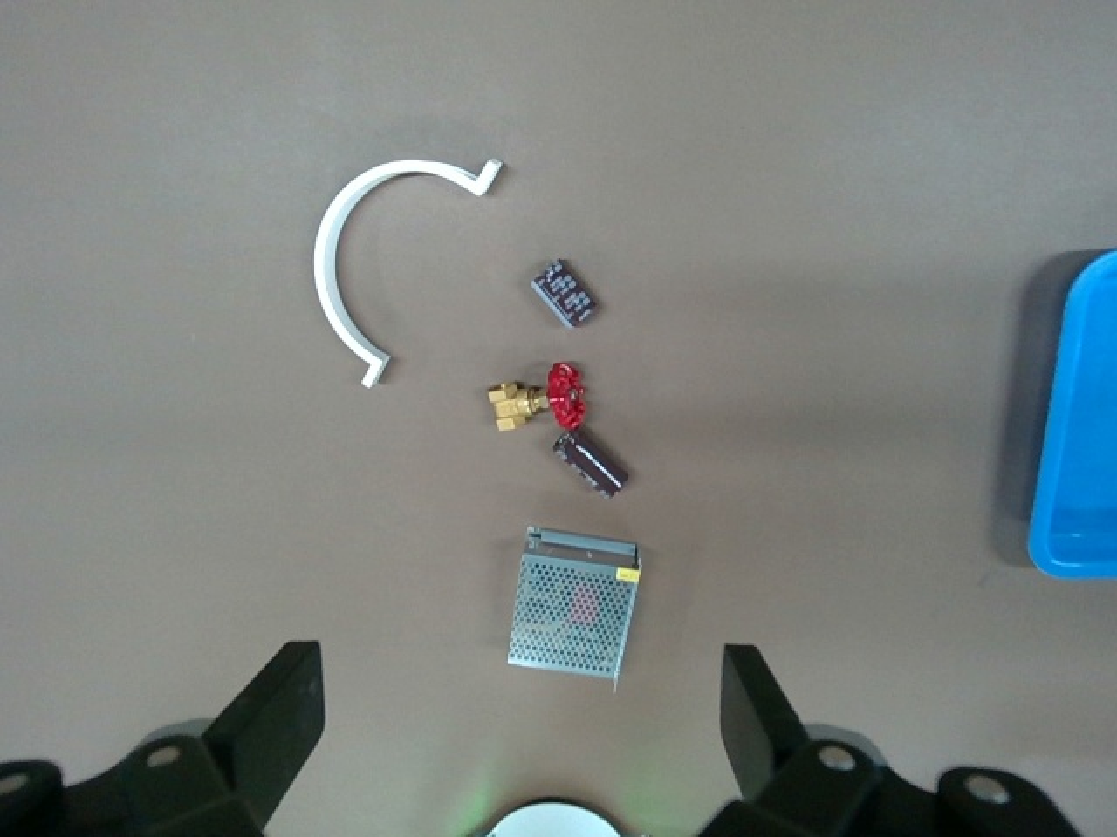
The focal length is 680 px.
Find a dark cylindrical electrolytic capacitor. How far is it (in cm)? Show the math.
Location: (590, 462)
Endpoints: (561, 434), (618, 490)
Size in the image = √((618 − 561)² + (490 − 434)²) = 80 px
Actual size ≈ 6.6 cm
Distance from the camera = focal length × actual size / size in the image = 680 × 6.6 / 80 = 56.1 cm
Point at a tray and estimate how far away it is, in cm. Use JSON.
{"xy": [1074, 436], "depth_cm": 54.5}
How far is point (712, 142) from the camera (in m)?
0.495
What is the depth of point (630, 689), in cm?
63.8
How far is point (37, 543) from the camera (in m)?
0.619
